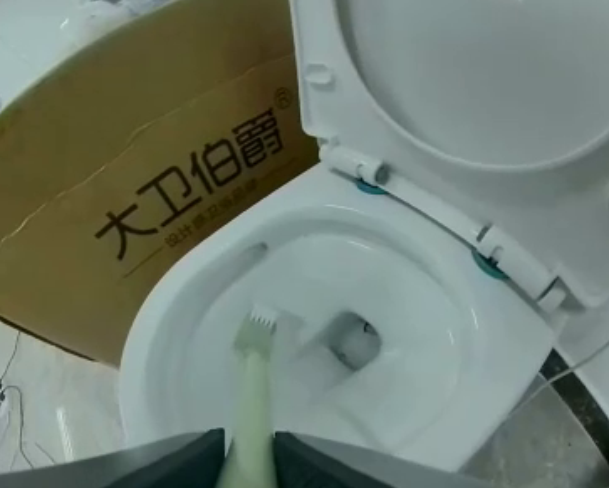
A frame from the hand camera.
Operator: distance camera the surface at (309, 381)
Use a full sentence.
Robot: The range from the camera to the surface at (309, 381) is 34.3 cm.
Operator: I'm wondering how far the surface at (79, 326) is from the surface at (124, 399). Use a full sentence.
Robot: The surface at (79, 326) lies at a distance from the surface at (124, 399) of about 24.7 cm.
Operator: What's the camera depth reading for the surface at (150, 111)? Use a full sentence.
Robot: Looking through the camera, the surface at (150, 111) is about 27.9 cm away.
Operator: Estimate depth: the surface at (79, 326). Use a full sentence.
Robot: The distance between the lens and the surface at (79, 326) is 31.8 cm.
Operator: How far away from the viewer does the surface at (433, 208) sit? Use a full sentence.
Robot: The camera's distance to the surface at (433, 208) comes out to 27.1 cm.
